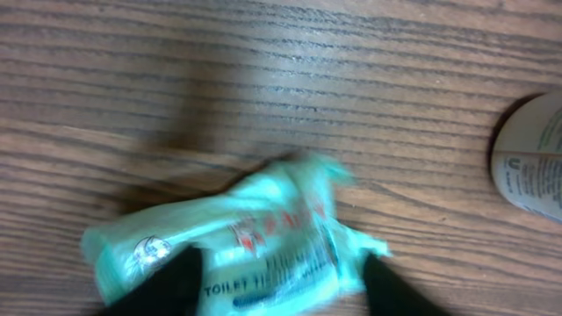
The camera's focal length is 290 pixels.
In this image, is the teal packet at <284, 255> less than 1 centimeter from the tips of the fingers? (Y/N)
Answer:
N
